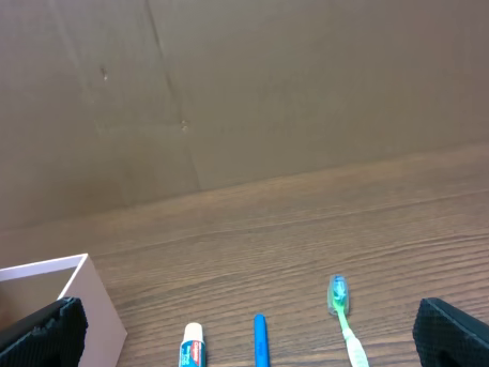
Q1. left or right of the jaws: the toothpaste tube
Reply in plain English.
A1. left

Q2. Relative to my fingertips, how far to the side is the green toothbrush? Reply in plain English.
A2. Maybe 0.085 meters to the right.

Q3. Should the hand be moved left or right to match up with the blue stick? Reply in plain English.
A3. Right, as far as I can tell.

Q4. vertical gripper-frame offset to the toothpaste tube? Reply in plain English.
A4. Estimate: 0.176 meters down.

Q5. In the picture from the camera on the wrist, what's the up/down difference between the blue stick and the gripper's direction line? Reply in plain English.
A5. Roughly 0.172 meters down.

